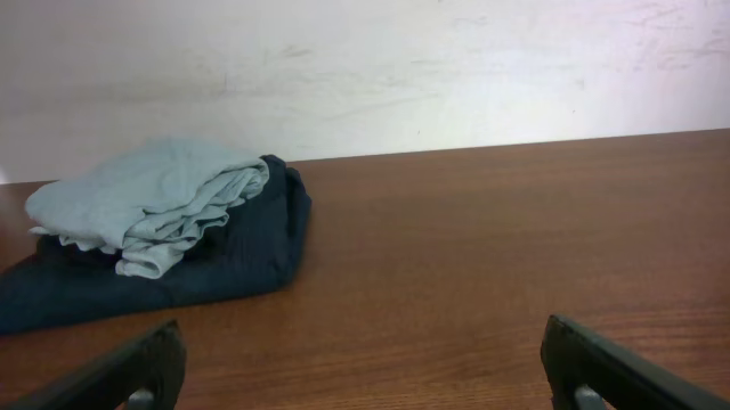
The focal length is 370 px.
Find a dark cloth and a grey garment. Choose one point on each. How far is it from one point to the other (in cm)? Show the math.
Dark cloth: at (62, 288), depth ≈ 31.2 cm
Grey garment: at (140, 206), depth ≈ 32.3 cm
Difference in the image plane ≈ 9.3 cm
Depth difference = 32.3 - 31.2 = 1.1 cm
Distance = √(difference in the image plane² + depth difference²) = √(9.3² + 1.1²) = 9.4 cm
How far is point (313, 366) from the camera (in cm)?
28.1
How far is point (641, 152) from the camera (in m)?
0.585
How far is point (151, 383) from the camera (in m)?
0.081
